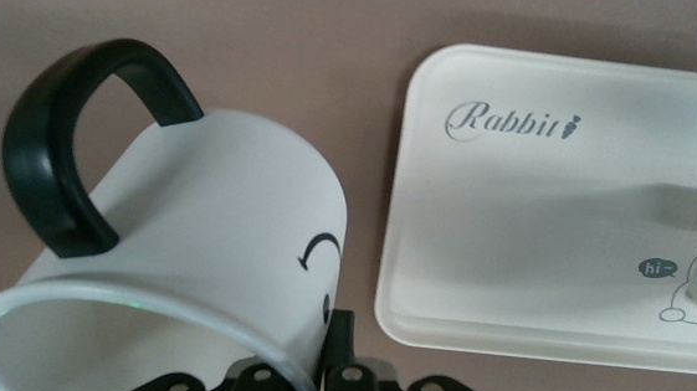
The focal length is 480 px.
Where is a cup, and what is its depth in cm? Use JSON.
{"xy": [203, 269], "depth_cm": 11.0}
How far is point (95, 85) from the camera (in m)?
0.110
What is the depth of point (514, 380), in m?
0.382
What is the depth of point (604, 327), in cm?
36.5
